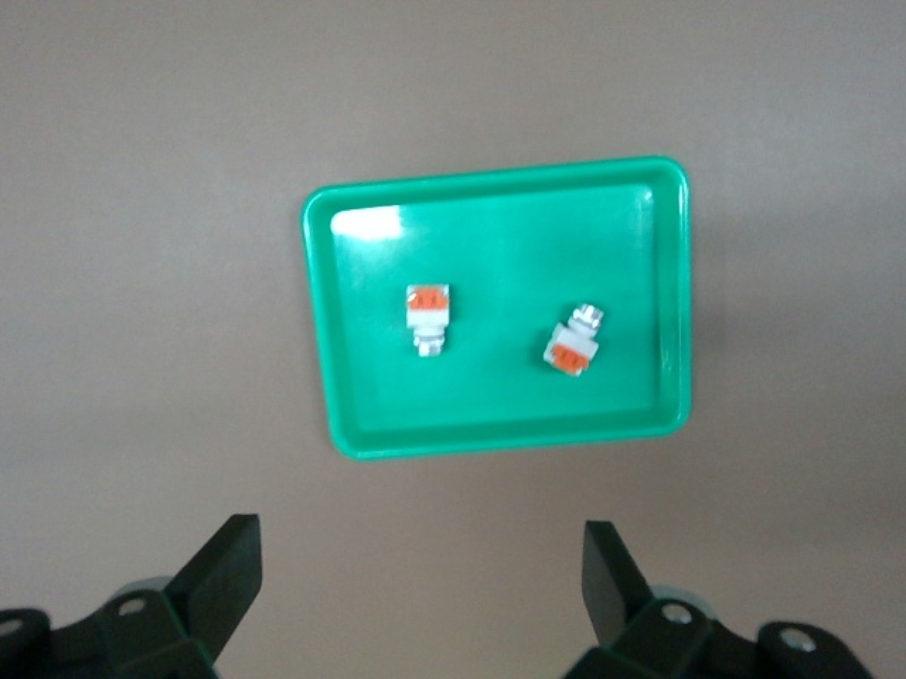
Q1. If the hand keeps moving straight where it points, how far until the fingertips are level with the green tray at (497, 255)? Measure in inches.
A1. 13.9 inches

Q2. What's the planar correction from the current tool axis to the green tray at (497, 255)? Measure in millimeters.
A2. right: 47 millimeters, then up: 115 millimeters

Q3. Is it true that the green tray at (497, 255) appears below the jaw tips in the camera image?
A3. no

